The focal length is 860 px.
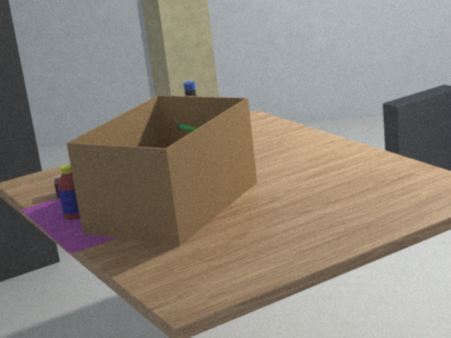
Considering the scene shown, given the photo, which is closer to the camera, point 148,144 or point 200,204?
point 200,204

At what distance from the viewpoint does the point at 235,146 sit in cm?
203.3

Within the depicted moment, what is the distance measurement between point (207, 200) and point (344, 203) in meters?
0.313

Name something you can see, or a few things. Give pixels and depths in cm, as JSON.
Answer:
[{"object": "bottle", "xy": [68, 193], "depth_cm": 202.7}]

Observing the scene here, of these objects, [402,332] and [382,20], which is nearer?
[402,332]

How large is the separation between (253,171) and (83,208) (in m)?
0.442

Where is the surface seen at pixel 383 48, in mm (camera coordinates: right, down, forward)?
(836, -635, 4527)

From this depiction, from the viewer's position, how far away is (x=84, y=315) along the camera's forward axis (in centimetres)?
289.8

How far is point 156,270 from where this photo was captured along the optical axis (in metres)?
1.741

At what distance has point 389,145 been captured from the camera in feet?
11.527

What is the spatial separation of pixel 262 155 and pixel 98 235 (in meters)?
0.584

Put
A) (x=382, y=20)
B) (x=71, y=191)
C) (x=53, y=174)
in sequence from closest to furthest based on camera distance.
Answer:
(x=71, y=191) → (x=53, y=174) → (x=382, y=20)

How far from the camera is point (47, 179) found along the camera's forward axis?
2.354m

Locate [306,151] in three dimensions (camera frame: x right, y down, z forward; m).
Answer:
(0.221, -0.049, 2.332)

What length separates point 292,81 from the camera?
4.609 metres

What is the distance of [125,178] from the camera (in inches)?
72.56

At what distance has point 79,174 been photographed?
190.2 centimetres

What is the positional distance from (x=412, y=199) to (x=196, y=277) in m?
0.556
